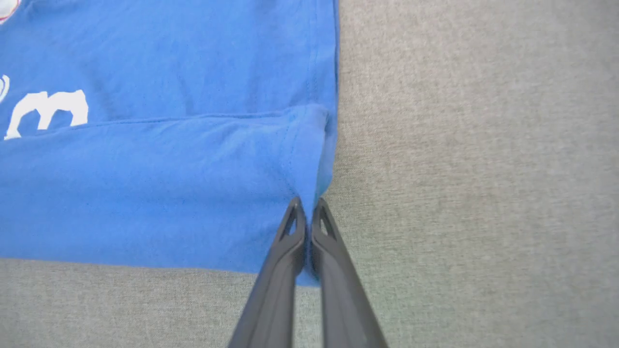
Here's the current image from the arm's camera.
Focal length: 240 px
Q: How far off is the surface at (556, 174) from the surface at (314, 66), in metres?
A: 0.160
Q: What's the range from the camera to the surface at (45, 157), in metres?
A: 0.151
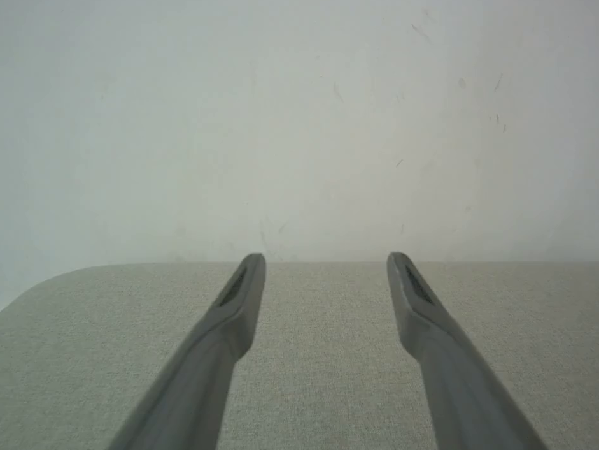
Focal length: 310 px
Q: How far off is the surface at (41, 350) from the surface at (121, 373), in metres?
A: 0.101
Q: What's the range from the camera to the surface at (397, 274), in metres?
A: 0.089
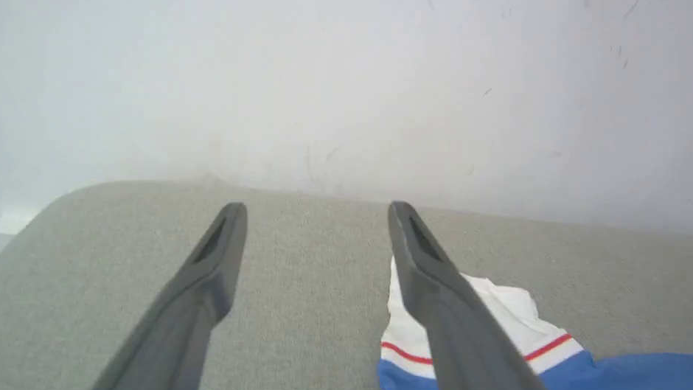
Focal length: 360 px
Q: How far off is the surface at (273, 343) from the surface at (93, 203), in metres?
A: 0.283
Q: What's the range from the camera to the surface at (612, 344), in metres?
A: 0.327
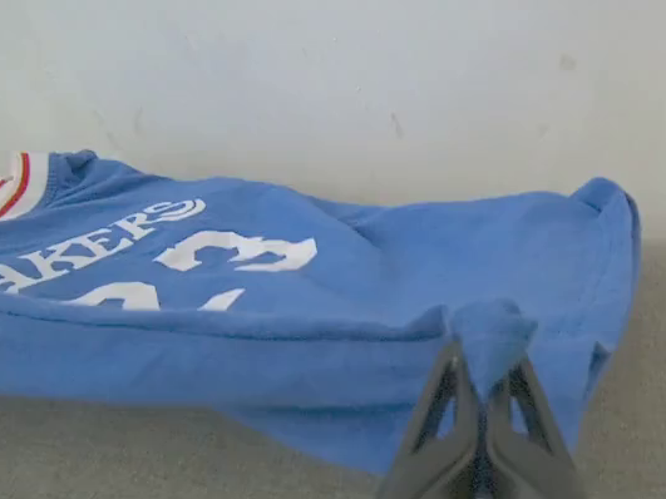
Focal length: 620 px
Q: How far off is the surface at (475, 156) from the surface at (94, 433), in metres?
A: 0.299
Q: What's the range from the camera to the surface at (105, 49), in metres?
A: 0.529
